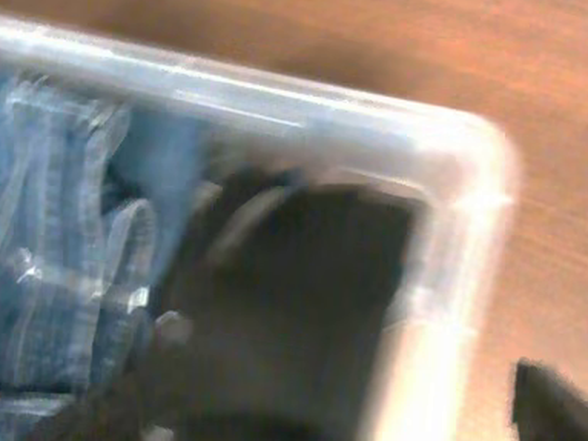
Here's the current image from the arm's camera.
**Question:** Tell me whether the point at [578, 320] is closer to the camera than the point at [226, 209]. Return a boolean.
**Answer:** False

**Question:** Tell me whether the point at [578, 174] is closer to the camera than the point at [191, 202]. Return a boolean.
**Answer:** False

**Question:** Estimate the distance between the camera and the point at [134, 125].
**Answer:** 26.5 centimeters

